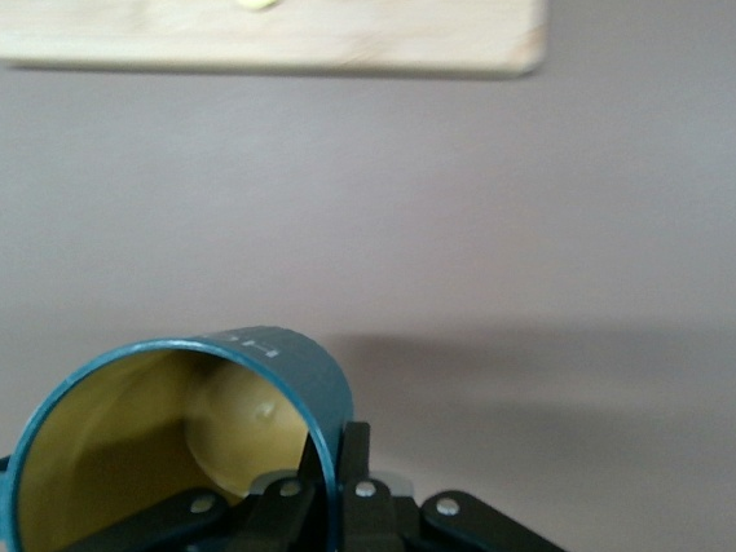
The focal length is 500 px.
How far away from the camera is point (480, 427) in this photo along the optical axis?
31.6cm

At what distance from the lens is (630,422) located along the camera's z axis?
0.308 meters

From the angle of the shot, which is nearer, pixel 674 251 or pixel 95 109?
pixel 674 251

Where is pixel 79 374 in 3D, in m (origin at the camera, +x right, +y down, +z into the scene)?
(-0.078, 0.027, 0.136)

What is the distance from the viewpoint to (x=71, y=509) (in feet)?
0.485

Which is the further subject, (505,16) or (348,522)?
(505,16)

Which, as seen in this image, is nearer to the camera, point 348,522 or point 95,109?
point 348,522

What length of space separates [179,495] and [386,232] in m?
0.219

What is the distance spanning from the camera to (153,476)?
0.185 meters

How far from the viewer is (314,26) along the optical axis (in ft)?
0.966

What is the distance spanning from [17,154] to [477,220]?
29.9 centimetres

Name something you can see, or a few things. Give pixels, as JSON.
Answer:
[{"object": "cup", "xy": [287, 361]}]

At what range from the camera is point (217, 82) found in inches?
12.26

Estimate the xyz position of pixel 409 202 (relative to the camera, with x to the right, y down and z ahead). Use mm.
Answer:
(26, -46, 308)

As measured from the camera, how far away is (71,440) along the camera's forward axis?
0.150 meters

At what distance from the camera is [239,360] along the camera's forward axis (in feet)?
0.443

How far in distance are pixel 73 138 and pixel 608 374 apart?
1.216 feet

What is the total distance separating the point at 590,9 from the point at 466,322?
0.202m
